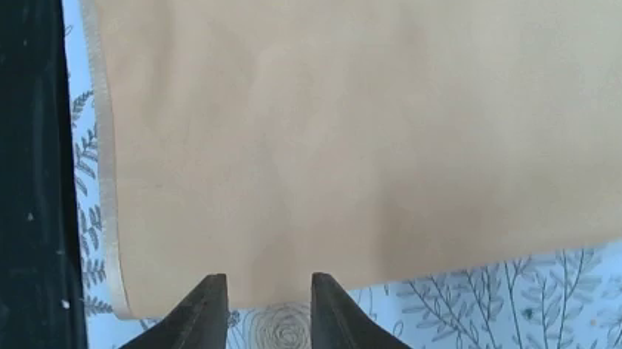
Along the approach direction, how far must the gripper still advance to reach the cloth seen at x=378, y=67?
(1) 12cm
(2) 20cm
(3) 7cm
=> 1
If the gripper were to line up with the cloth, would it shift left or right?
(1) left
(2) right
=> 2
